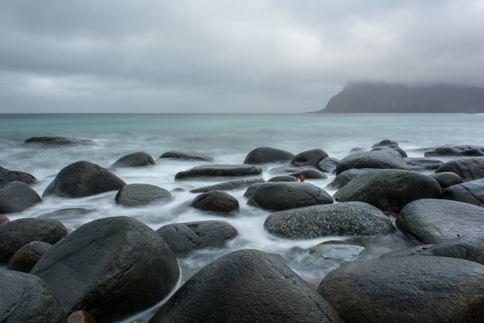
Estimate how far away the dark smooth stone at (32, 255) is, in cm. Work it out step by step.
Endpoints: (7, 268), (52, 245)
True size ≈ 41.6 cm
Size in the image = √((52 − 7)² + (268 − 245)²) = 51 px
Focal length ≈ 270 px
Distance from the camera = focal length × true size ÷ size in the image = 270 × 41.6 ÷ 51 = 220.2 cm
